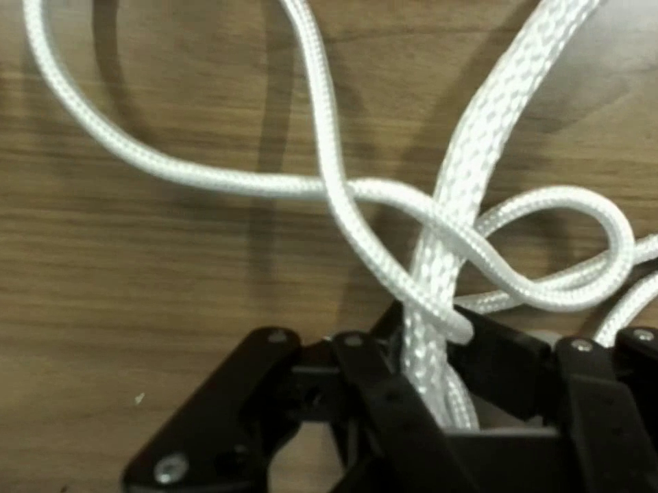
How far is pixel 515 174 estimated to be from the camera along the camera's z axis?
0.535 feet

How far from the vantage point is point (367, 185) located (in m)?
0.146

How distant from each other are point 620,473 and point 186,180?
126 mm

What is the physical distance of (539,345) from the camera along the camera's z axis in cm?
12.5

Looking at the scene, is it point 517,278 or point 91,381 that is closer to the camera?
point 517,278

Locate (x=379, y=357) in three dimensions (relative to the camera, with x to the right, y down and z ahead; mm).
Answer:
(12, 25, 115)

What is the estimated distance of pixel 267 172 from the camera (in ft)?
0.535

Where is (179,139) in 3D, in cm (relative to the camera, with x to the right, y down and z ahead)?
(-4.8, -3.4, 16.1)

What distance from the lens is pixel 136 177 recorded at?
0.536ft

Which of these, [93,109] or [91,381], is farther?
[91,381]

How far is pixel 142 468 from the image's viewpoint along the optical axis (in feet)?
0.274

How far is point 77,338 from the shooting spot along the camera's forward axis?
17.4 centimetres

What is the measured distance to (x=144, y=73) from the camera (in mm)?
157

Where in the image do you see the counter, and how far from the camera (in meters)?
(58, 308), 0.172 meters

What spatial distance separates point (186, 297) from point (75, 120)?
0.067 m

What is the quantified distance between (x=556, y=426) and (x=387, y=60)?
0.376ft

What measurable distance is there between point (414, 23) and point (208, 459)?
0.134 meters
